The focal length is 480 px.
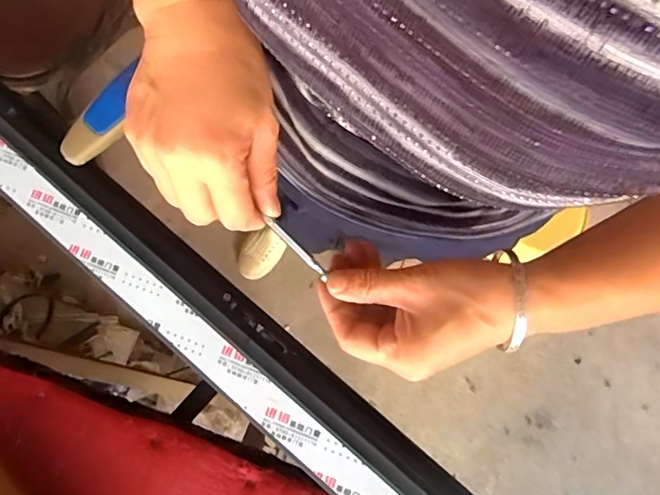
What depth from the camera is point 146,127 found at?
9.92 inches

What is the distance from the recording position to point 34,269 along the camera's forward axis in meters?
1.249

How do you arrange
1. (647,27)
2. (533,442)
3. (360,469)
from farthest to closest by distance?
1. (533,442)
2. (360,469)
3. (647,27)

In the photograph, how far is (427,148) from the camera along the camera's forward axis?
19.0 cm

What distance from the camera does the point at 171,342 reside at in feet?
1.249

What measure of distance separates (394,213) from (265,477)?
26.7 centimetres

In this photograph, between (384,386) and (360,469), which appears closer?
(360,469)

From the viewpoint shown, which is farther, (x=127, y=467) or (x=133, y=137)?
(x=127, y=467)

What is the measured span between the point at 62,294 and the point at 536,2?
4.373 feet

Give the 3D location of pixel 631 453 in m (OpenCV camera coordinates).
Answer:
(0.728, 0.500, 1.214)

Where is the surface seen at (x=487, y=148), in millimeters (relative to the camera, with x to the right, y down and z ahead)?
(57, -36, 179)

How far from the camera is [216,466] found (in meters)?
0.424

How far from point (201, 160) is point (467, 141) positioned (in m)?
0.133

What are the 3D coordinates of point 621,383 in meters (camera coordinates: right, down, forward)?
(0.719, 0.338, 1.237)

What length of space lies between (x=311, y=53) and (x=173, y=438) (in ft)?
1.210

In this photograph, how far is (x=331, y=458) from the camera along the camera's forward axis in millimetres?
375

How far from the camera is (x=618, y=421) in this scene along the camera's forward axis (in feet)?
4.003

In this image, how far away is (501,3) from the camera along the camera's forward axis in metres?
0.151

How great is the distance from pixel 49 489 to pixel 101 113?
0.342 m

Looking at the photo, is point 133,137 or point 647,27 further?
point 133,137

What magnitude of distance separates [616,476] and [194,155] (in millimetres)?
1379

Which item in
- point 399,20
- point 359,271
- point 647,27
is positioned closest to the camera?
point 647,27

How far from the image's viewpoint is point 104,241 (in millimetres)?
390
